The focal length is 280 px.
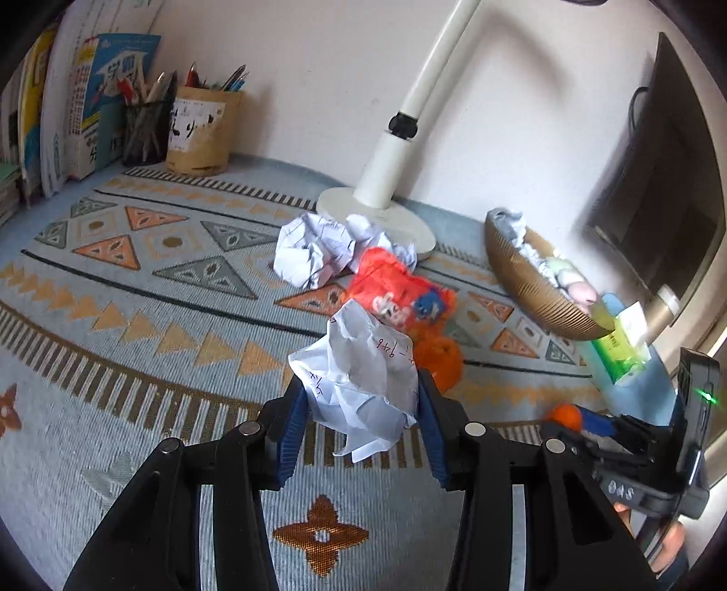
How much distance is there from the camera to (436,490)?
130 mm

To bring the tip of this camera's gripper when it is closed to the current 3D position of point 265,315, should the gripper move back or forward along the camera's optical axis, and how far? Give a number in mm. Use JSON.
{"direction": "forward", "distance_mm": 53}

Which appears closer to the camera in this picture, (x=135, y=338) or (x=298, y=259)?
(x=135, y=338)

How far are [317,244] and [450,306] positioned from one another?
4.54 inches

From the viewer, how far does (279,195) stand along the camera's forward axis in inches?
12.79

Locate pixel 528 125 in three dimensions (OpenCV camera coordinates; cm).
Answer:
(27.9, -29.5, 33.1)

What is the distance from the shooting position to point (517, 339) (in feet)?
0.929

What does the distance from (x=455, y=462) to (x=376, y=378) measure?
40 mm

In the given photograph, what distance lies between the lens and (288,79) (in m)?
0.290

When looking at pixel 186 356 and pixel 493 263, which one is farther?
pixel 493 263

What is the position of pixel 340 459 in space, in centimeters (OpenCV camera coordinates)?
(-1.1, 8.1, 12.9)

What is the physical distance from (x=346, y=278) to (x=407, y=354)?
0.481ft

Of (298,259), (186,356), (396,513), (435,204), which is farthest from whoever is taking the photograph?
(435,204)

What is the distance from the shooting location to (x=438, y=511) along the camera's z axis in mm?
121

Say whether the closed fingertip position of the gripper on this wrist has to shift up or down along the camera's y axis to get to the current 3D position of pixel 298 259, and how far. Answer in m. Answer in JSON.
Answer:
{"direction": "up", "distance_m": 0.067}

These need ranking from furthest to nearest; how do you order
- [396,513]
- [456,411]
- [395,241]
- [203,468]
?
[395,241] → [396,513] → [456,411] → [203,468]

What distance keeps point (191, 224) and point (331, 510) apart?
10.07 inches

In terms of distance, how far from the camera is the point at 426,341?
18.3 cm

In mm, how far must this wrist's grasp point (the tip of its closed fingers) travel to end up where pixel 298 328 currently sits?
71

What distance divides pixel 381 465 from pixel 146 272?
0.208 meters

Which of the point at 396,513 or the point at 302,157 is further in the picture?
the point at 302,157

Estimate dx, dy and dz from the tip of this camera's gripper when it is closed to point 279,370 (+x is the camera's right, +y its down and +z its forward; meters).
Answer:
(-0.047, 0.004, 0.026)

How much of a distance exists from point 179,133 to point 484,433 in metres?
0.402

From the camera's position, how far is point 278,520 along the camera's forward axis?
3.75 inches

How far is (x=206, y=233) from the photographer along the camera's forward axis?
22.1 centimetres

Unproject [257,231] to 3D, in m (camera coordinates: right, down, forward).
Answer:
(-0.100, -0.070, 0.252)

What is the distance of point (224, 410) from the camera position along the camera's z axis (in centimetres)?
12.5
